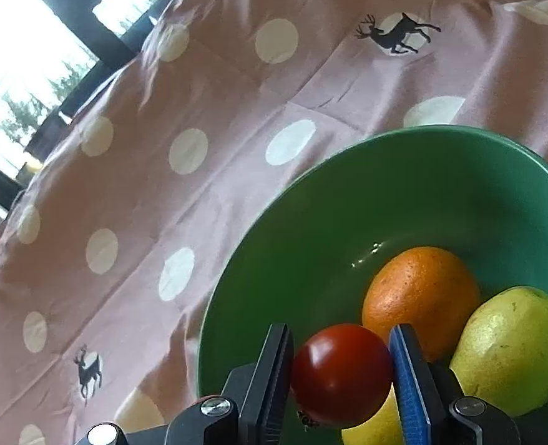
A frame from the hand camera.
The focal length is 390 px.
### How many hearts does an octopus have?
Three hearts

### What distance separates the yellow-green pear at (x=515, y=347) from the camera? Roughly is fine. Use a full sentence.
Measured from the camera, the yellow-green pear at (x=515, y=347) is 12 cm away.

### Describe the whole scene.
A gripper holds a shiny, round red item over a green bowl with an orange fruit and yellow-green fruit in it. The bowl sits on a pinkish cloth with pale dots and dark deer figures. Bright window panes with some greenery outside show in the top left corner.

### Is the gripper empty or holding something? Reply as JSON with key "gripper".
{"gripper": "holding something"}

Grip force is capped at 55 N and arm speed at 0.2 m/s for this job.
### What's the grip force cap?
55 N

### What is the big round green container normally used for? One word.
Serving

